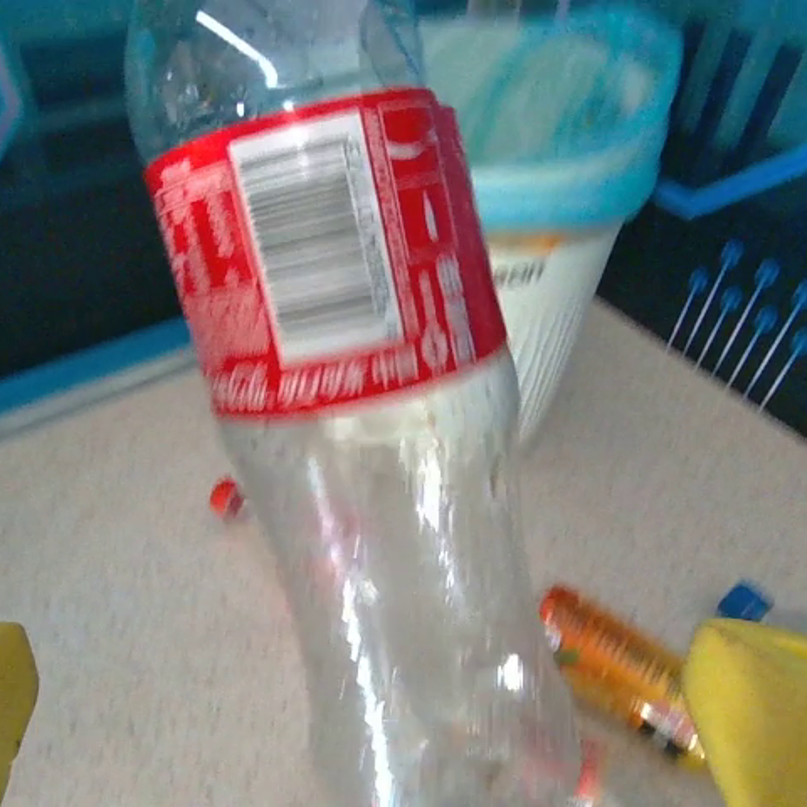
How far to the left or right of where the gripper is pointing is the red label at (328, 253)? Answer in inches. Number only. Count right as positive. -0.2
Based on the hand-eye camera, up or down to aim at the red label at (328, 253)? up
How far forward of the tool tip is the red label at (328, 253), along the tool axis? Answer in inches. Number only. 1.4
